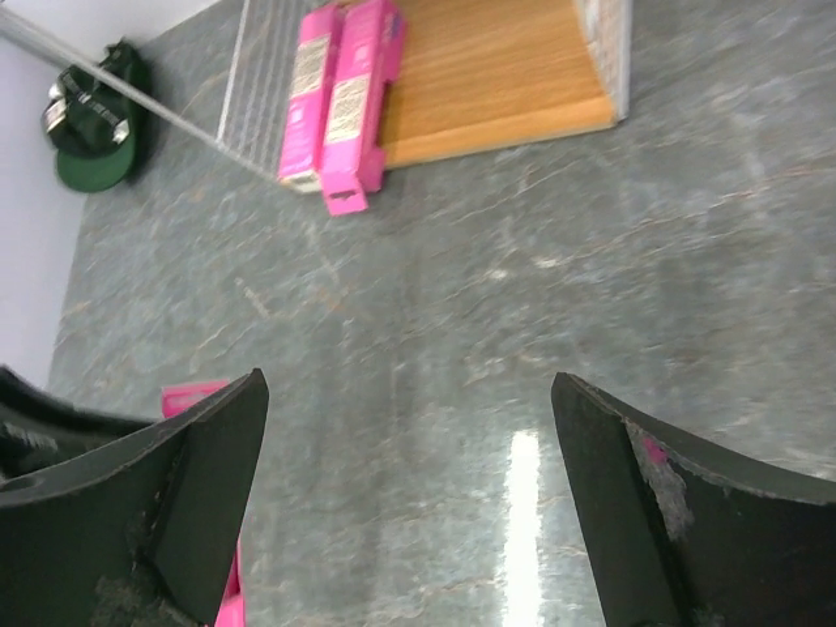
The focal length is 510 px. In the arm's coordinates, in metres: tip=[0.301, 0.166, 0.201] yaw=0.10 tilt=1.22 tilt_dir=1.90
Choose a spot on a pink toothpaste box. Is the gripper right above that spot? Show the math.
Pink toothpaste box: at (372, 29)
Going straight down, the gripper lands at: (577, 426)
Error right in the picture ~ -0.114 m
Error up in the picture ~ 0.308 m
Picture right, in the arm's axes = (cos(yaw), sin(yaw)) = (cos(0.10), sin(0.10)) = (0.995, 0.100)
Picture up, in the arm's axes = (-sin(yaw), cos(yaw)) = (-0.100, 0.995)
Move = error right * picture right + error up * picture up = -0.114 * (0.995, 0.100) + 0.308 * (-0.100, 0.995) = (-0.144, 0.295) m
Target = tip + move = (0.301, 0.166) + (-0.144, 0.295) = (0.157, 0.461) m
Distance to move = sqrt((-0.144)**2 + 0.295**2) = 0.328 m
Lined up (within 0.02 m)? 0.328 >= 0.02, so no
